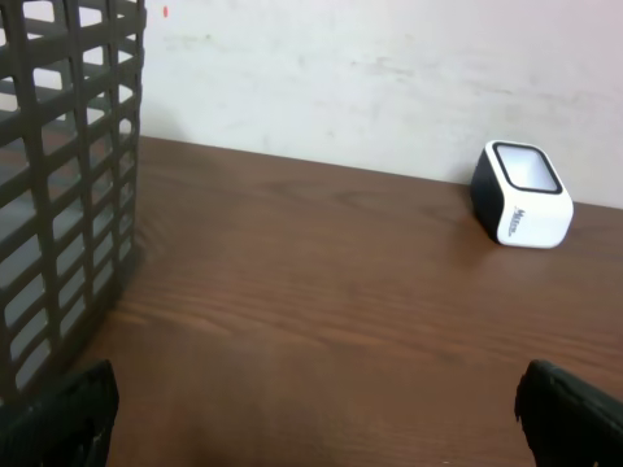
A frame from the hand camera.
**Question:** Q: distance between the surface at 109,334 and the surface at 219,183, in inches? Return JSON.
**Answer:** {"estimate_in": 9.8}

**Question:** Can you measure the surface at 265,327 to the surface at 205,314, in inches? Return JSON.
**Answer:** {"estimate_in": 1.9}

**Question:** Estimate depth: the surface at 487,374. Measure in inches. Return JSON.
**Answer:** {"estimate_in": 12.7}

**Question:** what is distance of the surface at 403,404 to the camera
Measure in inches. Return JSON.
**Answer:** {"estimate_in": 11.4}

